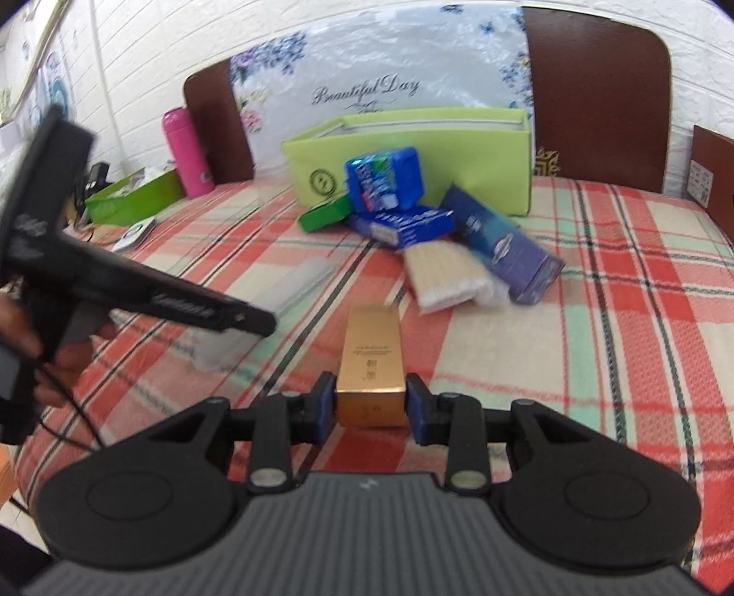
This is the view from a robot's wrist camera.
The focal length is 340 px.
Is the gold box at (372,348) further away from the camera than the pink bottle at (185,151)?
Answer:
no
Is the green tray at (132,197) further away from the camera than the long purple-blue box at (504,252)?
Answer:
yes
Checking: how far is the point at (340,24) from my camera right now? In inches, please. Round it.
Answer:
Roughly 15 in from the viewpoint.
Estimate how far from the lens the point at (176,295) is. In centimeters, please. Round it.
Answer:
13 cm, roughly.
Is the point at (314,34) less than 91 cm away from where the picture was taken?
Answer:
yes
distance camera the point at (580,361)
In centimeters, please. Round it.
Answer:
I'd say 18 cm.
